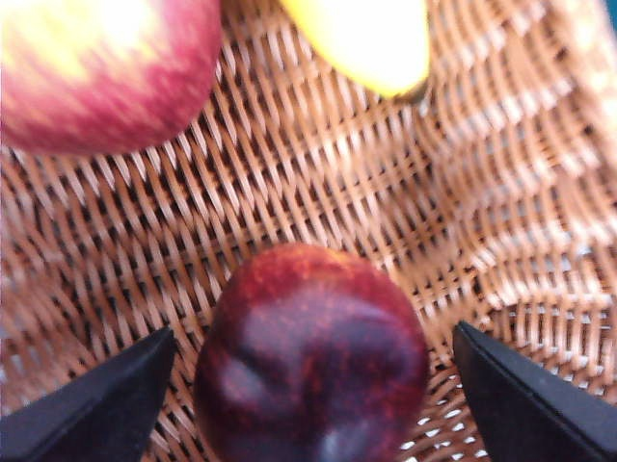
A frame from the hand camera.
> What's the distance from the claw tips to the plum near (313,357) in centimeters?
About 3.1 cm
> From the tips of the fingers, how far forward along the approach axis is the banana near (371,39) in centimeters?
About 2.8 cm
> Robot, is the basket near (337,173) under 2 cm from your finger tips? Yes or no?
No
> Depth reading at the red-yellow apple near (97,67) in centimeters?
About 8.6 cm
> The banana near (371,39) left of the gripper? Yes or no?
No
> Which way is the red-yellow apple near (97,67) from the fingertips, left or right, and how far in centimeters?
Left by 4.4 cm
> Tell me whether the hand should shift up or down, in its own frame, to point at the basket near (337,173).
Up
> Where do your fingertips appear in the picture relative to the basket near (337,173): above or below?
Below
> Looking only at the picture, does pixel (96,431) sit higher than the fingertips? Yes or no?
No
